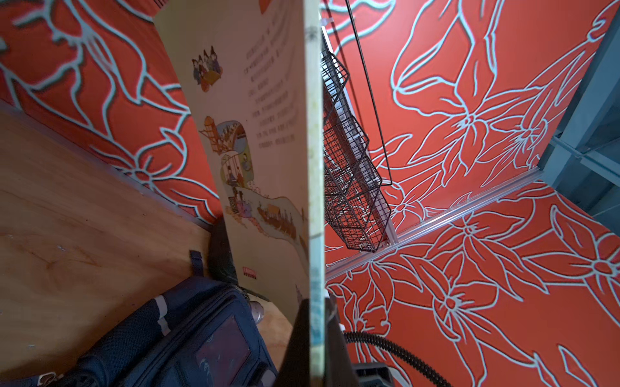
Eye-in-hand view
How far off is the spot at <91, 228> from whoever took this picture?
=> ~0.298 meters
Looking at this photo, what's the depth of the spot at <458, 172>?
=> ~0.657 meters
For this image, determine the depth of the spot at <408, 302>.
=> ~0.733 meters
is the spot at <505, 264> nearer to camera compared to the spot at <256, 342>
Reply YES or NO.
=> NO
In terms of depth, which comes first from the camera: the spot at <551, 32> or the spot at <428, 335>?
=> the spot at <551, 32>
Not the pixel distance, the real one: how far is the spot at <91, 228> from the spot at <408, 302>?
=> ~0.821 meters
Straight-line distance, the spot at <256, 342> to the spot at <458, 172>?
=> ~0.672 meters
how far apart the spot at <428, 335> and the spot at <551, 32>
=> ~0.755 meters
